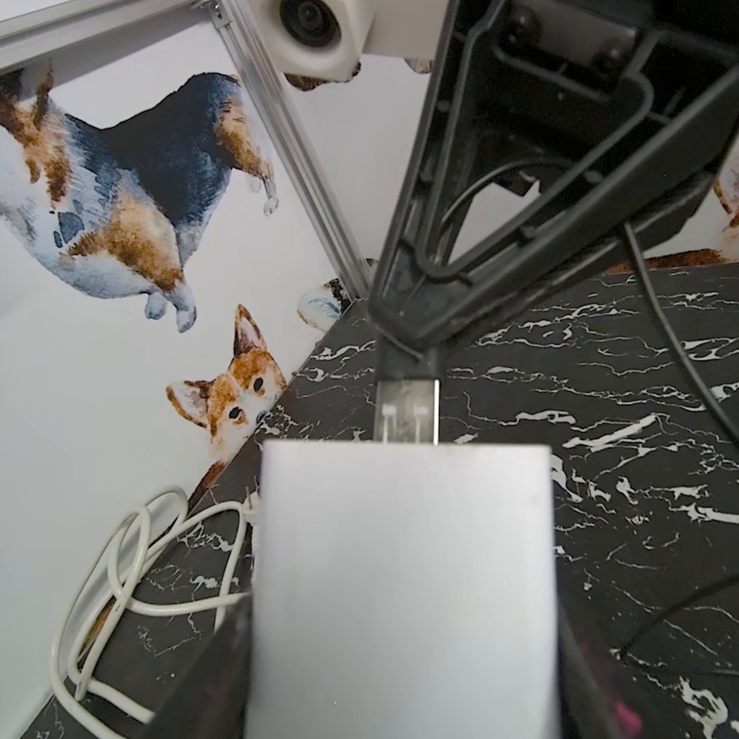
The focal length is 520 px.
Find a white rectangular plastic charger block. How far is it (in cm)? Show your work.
Position in the image: (404, 701)
Edges: (254, 621), (555, 621)
Apparent span = 555 - 254 = 301 px
Physical span ≈ 4.1 cm
Depth = focal length × physical span / apparent span = 520 × 4.1 / 301 = 7.1 cm
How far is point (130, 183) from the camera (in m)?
0.545
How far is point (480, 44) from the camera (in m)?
0.103
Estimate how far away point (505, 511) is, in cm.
7.3
